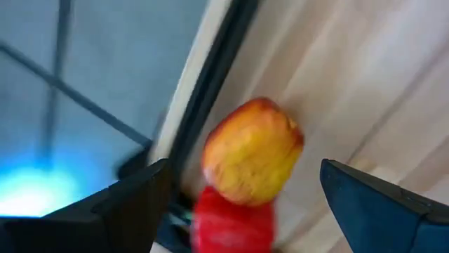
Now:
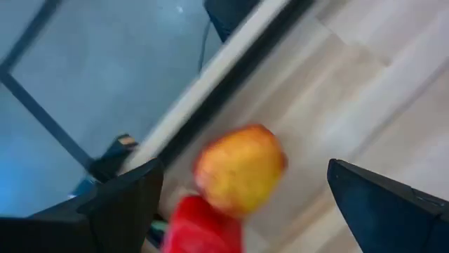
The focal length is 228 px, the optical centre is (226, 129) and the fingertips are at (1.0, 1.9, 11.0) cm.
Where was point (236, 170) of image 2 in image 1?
[240, 162]
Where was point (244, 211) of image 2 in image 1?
[263, 199]
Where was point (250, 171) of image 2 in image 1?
[256, 160]
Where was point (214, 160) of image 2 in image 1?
[214, 156]
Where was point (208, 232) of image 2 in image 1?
[234, 222]
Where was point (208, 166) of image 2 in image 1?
[210, 163]
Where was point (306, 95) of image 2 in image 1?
[318, 41]
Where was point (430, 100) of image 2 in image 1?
out of view
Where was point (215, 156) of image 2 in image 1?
[215, 150]
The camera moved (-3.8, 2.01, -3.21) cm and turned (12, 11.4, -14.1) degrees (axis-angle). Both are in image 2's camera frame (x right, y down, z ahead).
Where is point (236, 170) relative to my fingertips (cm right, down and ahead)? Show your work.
Same point in image 1: (240, 162)
Lens distortion: small
Corrected for the turn = (240, 162) rotated by (-12, -11.4, 14.1) degrees = (179, 210)
Parallax in x = 179 - 236 = -57 px
Pixels from centre = 179 - 226 = -47 px
Depth = (focal length * move right - pixels from centre * move ahead) / parallax = (228 * (-3.8) - (-47) * (-3.21)) / (-57) = (-866.4 - 150.87) / (-57) = -1017.27 / (-57) = 17.8 cm
Right of the camera = (x - centre x) * depth / focal length = (236 - 226) * 17.8 / 228 = 0.8 cm
Down from the camera = (y - centre y) * depth / focal length = (170 - 129) * 17.8 / 228 = 3.2 cm
Offset = (right, down, depth) - fingertips = (0.8, 3.2, 17.8) - (1.0, 1.9, 11.0) = (-0.2, 1.3, 6.8) cm
Is that point where the fingertips would close? no
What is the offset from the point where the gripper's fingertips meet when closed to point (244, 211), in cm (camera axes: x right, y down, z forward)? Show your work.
Same point in image 1: (263, 199)
Lens distortion: small
Corrected for the turn = (263, 199) rotated by (-12, -11.4, 14.1) degrees = (193, 257)
Parallax in x = 193 - 244 = -51 px
Pixels from centre = 193 - 226 = -33 px
Depth = (focal length * move right - pixels from centre * move ahead) / parallax = (228 * (-3.8) - (-33) * (-3.21)) / (-51) = (-866.4 - 105.93) / (-51) = -972.33 / (-51) = 19.1 cm
Right of the camera = (x - centre x) * depth / focal length = (244 - 226) * 19.1 / 228 = 1.5 cm
Down from the camera = (y - centre y) * depth / focal length = (211 - 129) * 19.1 / 228 = 6.9 cm
Offset = (right, down, depth) - fingertips = (1.5, 6.9, 19.1) - (1.0, 1.9, 11.0) = (0.5, 5.0, 8.1) cm
Is that point where the fingertips would close? no
